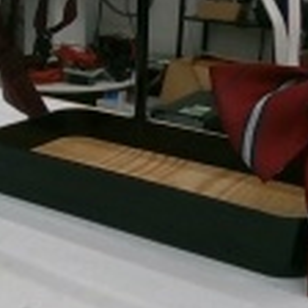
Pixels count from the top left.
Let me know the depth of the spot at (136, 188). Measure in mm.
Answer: about 291 millimeters
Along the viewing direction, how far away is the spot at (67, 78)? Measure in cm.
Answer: about 297.2 centimeters
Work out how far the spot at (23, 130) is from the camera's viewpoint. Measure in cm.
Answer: about 37.8 centimeters
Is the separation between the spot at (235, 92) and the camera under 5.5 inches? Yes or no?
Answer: no
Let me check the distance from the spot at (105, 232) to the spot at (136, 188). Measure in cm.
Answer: about 2.9 centimeters
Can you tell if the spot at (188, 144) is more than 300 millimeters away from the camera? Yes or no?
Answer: yes
